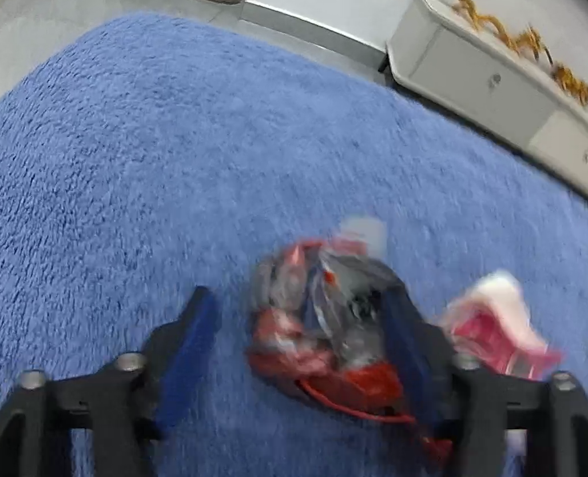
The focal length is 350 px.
What depth would a depth sensor at the camera report for the blue rug at pixel (132,169)?
roughly 14.5 centimetres

What's the z-distance of the point at (247,9) from the camera?
roughly 120.8 centimetres

distance camera the point at (230,107)
roughly 18.7 centimetres

